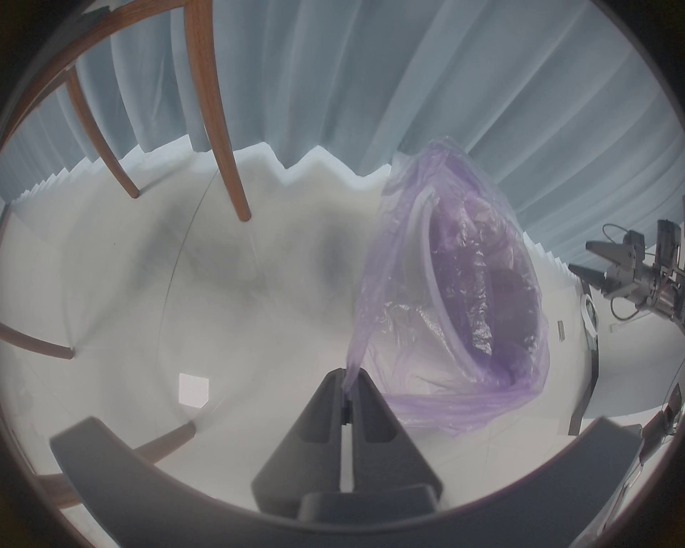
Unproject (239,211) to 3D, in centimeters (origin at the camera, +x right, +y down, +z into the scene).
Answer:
(-20.2, -12.6, 32.9)

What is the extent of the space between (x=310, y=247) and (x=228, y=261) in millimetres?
169

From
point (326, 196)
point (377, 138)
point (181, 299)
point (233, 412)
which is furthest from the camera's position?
point (326, 196)

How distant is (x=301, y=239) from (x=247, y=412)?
1.130 ft

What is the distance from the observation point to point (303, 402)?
279 millimetres

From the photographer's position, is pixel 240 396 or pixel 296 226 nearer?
pixel 240 396

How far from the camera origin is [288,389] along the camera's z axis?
0.281 metres

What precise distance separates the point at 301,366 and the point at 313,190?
392 millimetres

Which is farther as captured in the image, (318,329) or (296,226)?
(296,226)

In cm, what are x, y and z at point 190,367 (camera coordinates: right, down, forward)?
(-26.6, 16.4, 24.7)

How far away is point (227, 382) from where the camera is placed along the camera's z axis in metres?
0.258

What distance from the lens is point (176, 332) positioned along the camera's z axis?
25.9cm

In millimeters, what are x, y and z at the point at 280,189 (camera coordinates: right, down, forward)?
(-148, -204, 409)

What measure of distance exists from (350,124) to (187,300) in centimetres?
50.8

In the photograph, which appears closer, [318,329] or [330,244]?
[318,329]

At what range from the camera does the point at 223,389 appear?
251 mm

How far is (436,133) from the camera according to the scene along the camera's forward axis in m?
0.347

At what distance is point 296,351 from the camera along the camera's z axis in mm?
308

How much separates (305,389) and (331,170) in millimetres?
520

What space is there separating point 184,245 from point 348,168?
43.6 cm

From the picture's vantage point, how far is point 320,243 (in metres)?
0.390

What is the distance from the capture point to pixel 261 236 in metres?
0.362

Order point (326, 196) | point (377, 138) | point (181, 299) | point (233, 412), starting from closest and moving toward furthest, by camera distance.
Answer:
1. point (233, 412)
2. point (181, 299)
3. point (377, 138)
4. point (326, 196)
